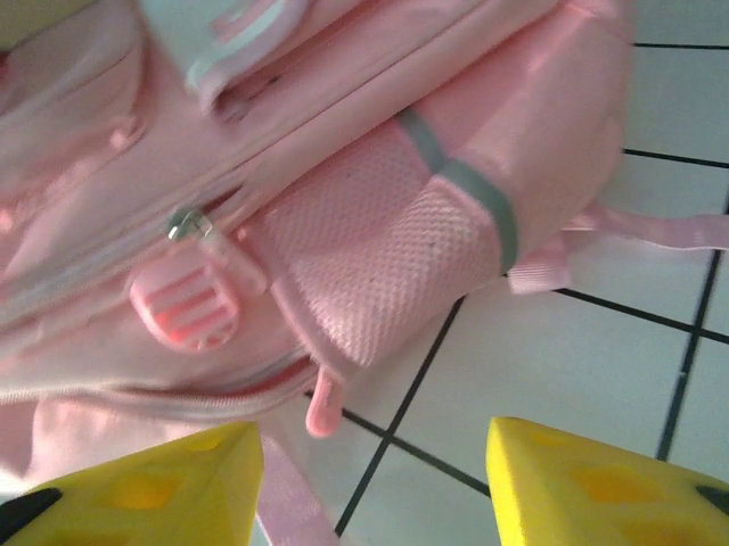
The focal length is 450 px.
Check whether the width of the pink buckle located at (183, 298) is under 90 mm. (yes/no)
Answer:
Yes
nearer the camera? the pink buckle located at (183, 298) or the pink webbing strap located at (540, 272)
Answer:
pink buckle
